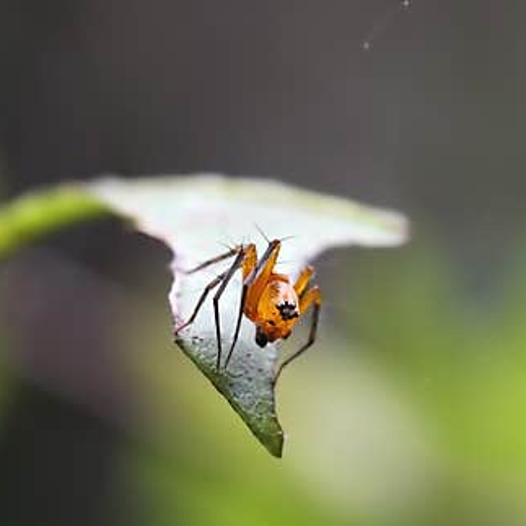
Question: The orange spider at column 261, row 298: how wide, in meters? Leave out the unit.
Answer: 0.010

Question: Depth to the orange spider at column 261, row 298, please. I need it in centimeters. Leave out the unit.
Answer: 19.0

